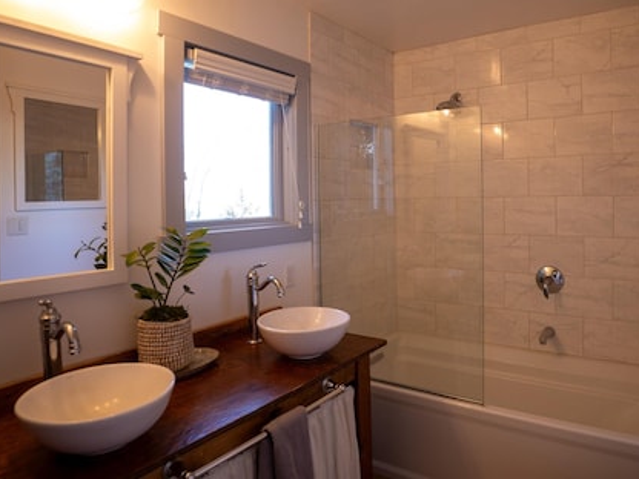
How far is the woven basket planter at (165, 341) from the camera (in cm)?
151.5
